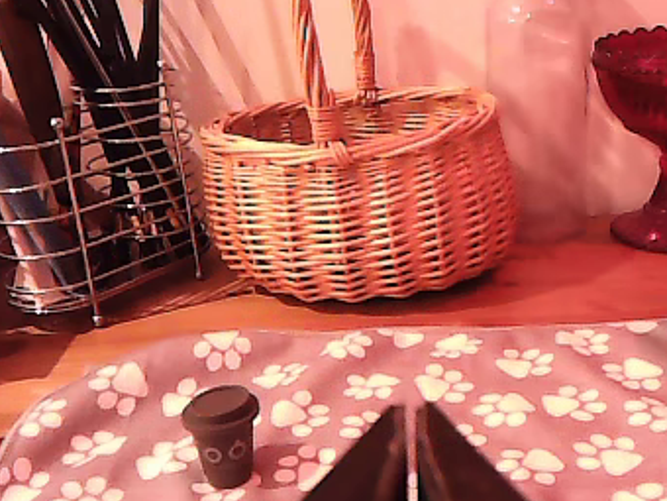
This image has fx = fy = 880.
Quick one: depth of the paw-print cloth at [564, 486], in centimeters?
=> 39.0 centimeters
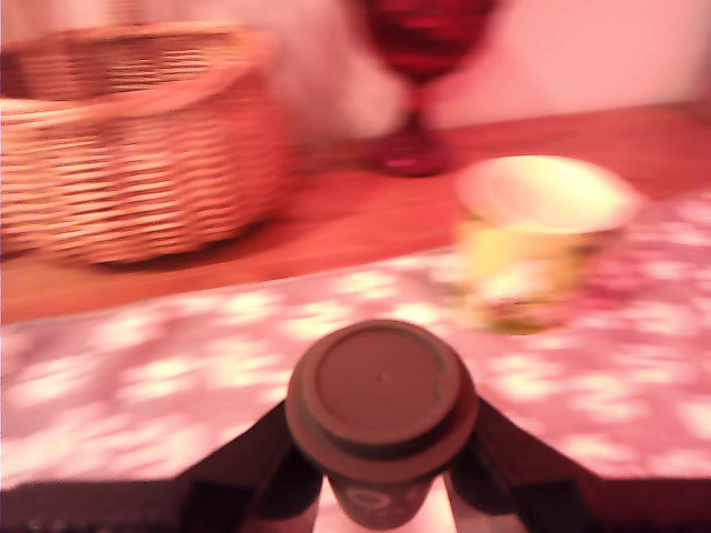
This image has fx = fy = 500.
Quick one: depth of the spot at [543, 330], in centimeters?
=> 29.6 centimeters
